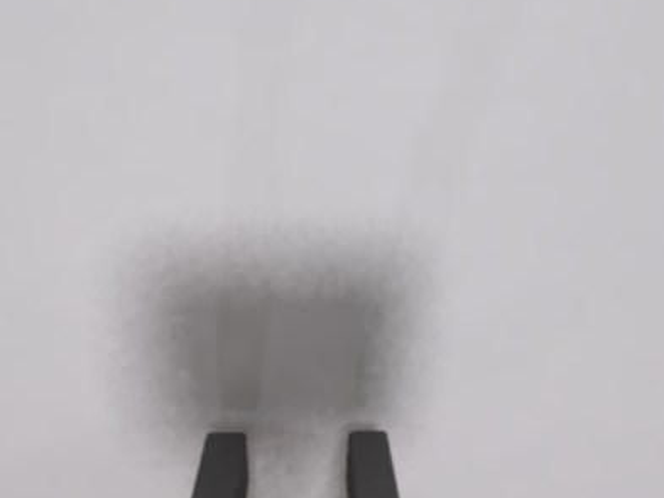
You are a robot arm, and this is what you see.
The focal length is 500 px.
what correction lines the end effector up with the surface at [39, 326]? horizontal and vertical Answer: Left: 55mm and up: 30mm.
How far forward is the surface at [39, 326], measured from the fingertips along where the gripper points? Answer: 9mm.
